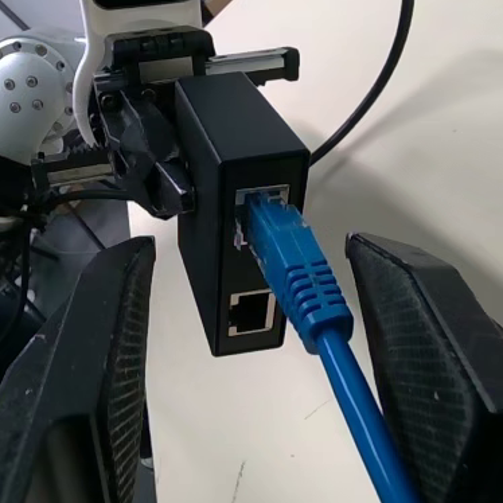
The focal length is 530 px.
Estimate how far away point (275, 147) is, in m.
0.118
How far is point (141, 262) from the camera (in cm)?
10.4
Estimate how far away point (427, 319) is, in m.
0.068
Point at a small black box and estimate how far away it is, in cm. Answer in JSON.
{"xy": [238, 144], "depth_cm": 11.9}
